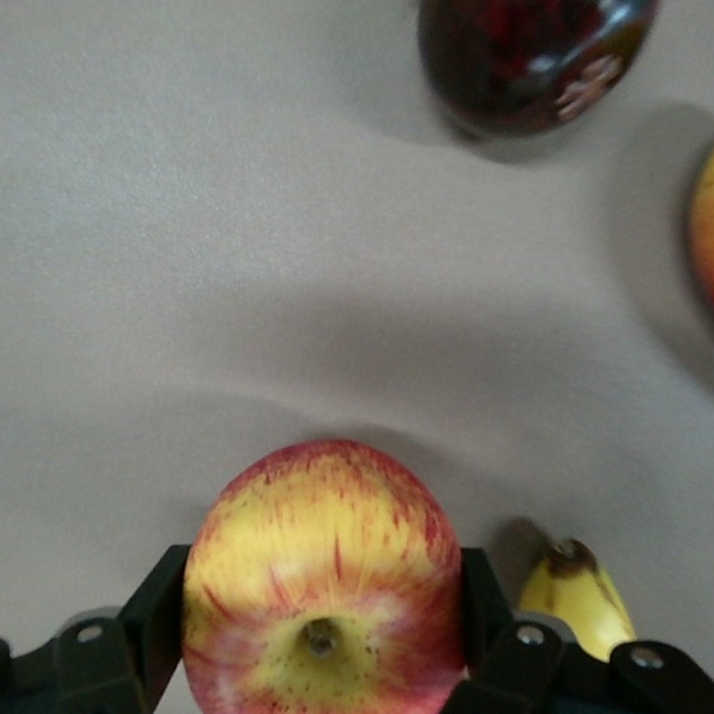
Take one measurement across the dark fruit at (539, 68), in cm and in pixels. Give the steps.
Actual size ≈ 5.2 cm
Edges: (424, 68), (628, 68)
Apparent size = 628 - 424 = 204 px
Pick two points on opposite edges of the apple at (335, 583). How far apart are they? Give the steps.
Actual size ≈ 6.4 cm
Edges: (183, 583), (460, 583)
Apparent size = 460 - 183 = 277 px
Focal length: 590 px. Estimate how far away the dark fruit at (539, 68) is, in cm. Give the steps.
Distance from the camera = focal length * actual size / apparent size = 590 * 5.2 / 204 = 15.0 cm
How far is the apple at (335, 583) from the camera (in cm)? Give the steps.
Distance from the camera = focal length * actual size / apparent size = 590 * 6.4 / 277 = 13.6 cm
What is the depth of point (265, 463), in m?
0.149
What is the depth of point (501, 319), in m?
0.197
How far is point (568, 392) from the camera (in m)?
0.201
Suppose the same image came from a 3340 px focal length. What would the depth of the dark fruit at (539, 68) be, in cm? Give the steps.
Distance from the camera = focal length * actual size / apparent size = 3340 * 5.2 / 204 = 85.1 cm
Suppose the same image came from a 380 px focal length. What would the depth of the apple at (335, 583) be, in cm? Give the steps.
Distance from the camera = focal length * actual size / apparent size = 380 * 6.4 / 277 = 8.8 cm
